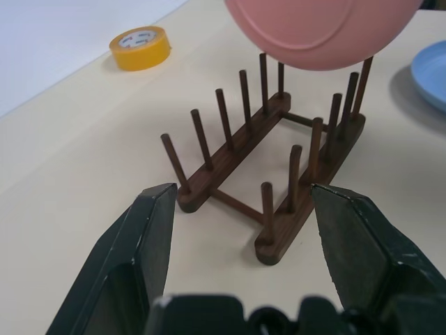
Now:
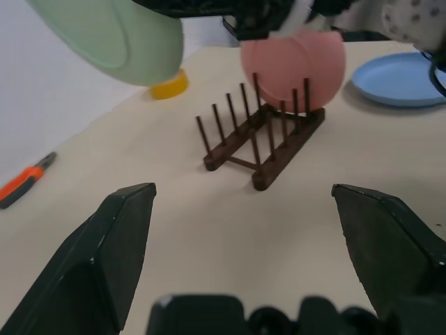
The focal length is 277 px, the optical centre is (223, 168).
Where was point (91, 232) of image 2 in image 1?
on the gripper
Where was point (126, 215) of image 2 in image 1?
on the gripper
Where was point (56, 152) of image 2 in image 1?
out of view
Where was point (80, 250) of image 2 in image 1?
on the gripper
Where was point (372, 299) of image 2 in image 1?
on the gripper
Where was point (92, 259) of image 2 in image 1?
on the gripper
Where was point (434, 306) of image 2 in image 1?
on the gripper
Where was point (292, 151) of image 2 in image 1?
hidden
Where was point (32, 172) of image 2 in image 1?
out of view
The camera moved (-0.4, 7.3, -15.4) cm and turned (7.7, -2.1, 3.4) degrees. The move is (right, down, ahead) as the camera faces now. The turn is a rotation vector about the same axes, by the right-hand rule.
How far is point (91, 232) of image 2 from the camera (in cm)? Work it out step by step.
In image 1: it moves with the camera, so can't triangulate
Depth ≈ 6.5 cm
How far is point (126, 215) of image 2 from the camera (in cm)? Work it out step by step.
In image 1: it moves with the camera, so can't triangulate
Depth ≈ 7.4 cm
